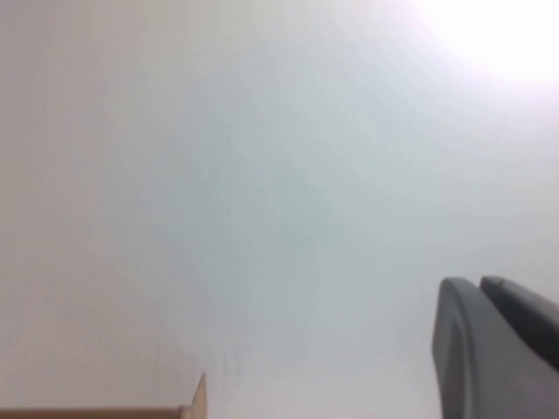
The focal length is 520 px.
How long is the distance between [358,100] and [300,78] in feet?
0.255

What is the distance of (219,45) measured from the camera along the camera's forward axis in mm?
630

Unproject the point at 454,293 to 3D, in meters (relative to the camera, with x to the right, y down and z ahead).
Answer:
(0.037, 0.016, 0.108)

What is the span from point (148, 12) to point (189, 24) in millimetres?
49

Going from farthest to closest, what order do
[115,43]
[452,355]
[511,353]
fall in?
1. [115,43]
2. [452,355]
3. [511,353]

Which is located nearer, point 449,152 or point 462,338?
point 462,338

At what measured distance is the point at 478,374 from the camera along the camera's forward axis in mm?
78

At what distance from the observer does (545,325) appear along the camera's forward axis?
9.3 centimetres

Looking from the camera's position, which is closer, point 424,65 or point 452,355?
point 452,355

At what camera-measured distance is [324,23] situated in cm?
63.8

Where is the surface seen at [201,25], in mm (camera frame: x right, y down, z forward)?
(-84, -225, 626)

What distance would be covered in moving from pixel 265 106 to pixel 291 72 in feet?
0.170

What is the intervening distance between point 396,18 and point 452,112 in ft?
0.442

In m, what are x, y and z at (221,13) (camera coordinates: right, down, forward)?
(-0.060, -0.240, 0.627)

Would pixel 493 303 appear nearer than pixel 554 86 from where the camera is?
Yes

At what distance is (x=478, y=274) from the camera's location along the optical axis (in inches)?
27.12

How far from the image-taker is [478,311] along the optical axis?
0.097 m

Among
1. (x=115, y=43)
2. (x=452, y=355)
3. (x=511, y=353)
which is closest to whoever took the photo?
(x=511, y=353)

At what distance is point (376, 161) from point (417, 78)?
0.113 metres

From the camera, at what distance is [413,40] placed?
0.650 m

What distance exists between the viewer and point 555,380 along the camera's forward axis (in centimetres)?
7.5

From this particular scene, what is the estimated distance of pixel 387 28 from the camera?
64.6 cm

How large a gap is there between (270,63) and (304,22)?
64 mm
